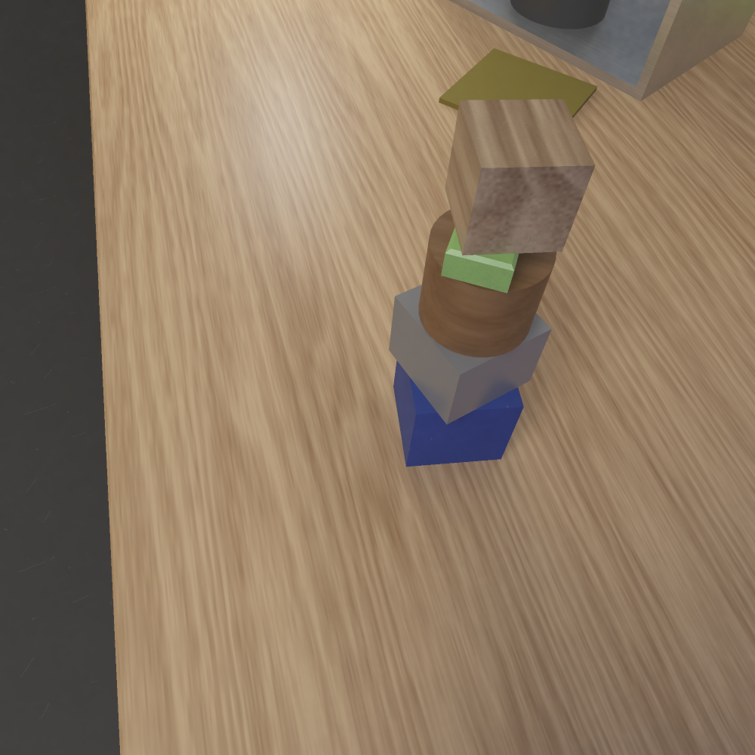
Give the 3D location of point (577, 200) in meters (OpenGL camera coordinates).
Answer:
(0.066, 0.059, -0.218)

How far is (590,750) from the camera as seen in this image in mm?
275

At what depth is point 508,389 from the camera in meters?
0.313

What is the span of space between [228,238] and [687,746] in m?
0.379

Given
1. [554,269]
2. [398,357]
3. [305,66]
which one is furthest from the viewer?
[305,66]

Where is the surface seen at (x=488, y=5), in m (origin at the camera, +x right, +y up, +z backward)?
(0.107, 0.361, -0.635)

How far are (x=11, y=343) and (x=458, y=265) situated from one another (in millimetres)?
1134

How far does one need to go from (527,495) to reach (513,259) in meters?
0.153

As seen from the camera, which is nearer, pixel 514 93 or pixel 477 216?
pixel 477 216

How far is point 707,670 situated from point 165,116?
0.513 m

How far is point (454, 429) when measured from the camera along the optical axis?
32.1cm

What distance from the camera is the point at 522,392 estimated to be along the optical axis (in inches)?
14.96

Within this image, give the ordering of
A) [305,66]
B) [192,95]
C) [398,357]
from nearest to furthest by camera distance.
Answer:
[398,357]
[192,95]
[305,66]

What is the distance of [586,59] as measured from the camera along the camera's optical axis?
0.586m

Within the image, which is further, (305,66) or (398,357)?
(305,66)

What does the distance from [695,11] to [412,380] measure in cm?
43.9

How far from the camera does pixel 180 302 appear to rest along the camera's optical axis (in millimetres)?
406

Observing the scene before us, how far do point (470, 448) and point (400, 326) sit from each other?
0.080 m

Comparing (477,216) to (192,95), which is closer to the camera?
(477,216)

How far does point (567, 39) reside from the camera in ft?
1.985

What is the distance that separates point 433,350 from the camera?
0.929 feet

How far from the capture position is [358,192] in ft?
1.562

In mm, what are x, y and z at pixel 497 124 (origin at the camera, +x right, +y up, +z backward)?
(40, 84, -217)
